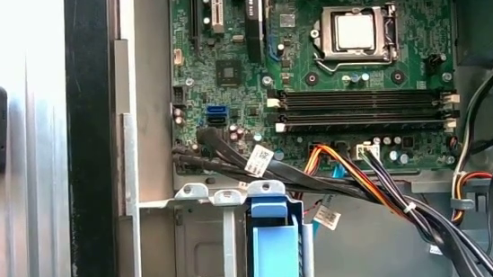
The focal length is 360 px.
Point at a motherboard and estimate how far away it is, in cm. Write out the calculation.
Pixel: (294, 59)
Edges: (172, 71), (453, 71)
Span in the image = 453 - 172 = 281 px
Physical span ≈ 24.5 cm
Depth = focal length × physical span / span in the image = 360 × 24.5 / 281 = 31.4 cm
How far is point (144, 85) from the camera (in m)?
0.240
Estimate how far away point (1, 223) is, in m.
0.317
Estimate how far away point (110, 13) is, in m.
0.149
